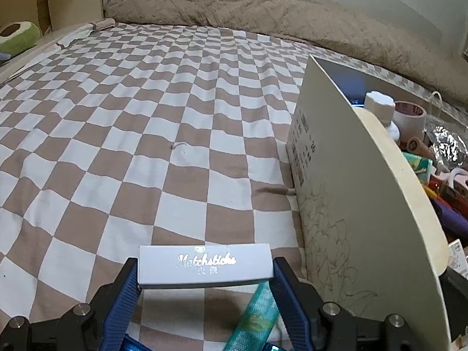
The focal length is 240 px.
Q: Is the white matchstick box's width bigger than 0.8 cm?
A. No
B. Yes
A: B. Yes
Q: Could you figure out which of the brown blanket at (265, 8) and the cream container is farther away?
A. the cream container
B. the brown blanket
A: B. the brown blanket
Q: Can you estimate how far the brown blanket is from the white matchstick box at (205, 265)?
A. 24.1 cm
B. 89.6 cm
C. 172.5 cm
D. 46.5 cm
A: B. 89.6 cm
